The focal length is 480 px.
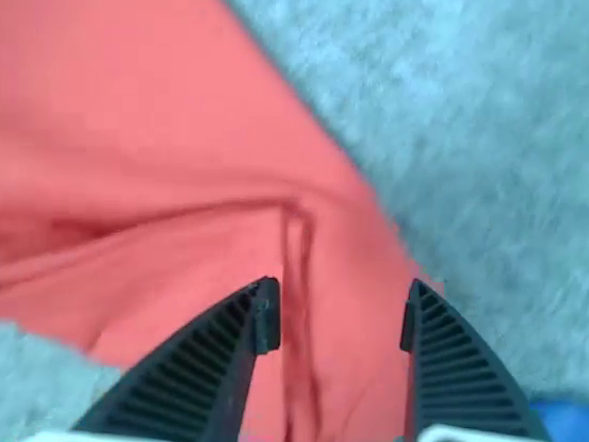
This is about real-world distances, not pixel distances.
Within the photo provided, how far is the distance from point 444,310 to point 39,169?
153 millimetres

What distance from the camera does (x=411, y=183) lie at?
19.9cm

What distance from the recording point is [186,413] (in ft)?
0.282

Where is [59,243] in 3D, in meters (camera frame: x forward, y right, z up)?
(0.191, -0.091, -0.009)

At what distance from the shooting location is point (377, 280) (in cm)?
20.7

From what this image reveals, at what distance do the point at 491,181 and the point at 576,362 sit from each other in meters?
0.102

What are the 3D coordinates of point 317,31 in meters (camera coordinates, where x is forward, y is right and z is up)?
(0.182, 0.009, 0.072)

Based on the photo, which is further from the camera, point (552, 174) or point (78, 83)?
point (552, 174)

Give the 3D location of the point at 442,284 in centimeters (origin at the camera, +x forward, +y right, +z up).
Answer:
(21.0, 6.6, -2.8)

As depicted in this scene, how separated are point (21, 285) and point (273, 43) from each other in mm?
135

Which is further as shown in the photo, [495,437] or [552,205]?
[552,205]

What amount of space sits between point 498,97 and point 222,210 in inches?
4.83

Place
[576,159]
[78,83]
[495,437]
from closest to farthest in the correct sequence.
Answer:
[495,437] < [78,83] < [576,159]

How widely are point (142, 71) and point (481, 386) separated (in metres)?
0.154

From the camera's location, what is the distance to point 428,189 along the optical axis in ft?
0.656

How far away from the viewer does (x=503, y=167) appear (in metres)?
0.201

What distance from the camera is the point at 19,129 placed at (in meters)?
0.180

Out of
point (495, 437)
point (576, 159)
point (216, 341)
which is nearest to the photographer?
point (495, 437)

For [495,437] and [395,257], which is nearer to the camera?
[495,437]

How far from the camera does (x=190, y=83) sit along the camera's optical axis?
0.597ft

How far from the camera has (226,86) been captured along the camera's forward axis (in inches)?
7.22

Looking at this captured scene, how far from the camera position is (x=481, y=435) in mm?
72

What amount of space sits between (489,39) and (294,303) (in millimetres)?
134
